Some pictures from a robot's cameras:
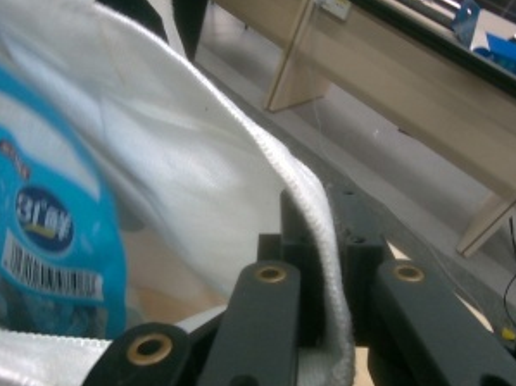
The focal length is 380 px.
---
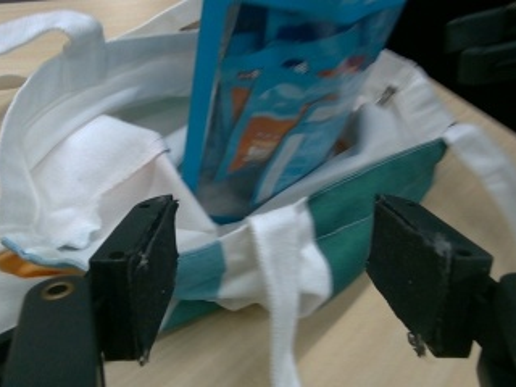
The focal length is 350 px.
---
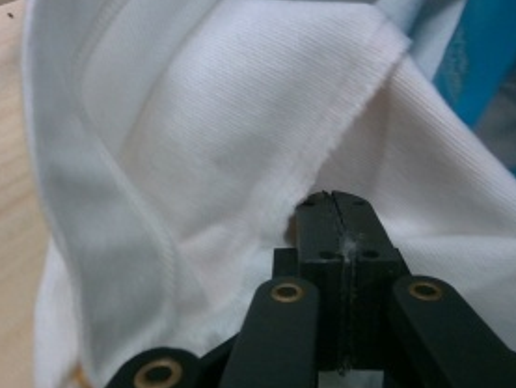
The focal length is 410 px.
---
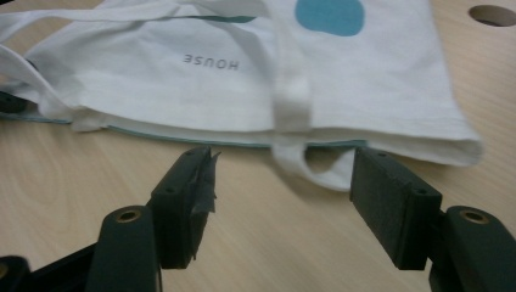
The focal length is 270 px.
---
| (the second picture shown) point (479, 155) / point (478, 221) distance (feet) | 0.2 |
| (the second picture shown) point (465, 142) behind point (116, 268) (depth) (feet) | 0.8 |
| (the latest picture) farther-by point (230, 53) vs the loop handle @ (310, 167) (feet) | 0.2 |
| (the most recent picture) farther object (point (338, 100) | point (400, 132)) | point (338, 100) |
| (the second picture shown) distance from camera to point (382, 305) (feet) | 0.7 |
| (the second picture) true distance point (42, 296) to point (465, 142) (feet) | 1.2 |
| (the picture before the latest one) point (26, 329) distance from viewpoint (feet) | 0.4 |
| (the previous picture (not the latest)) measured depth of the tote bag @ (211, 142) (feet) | 0.4 |
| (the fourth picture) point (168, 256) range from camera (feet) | 0.2 |
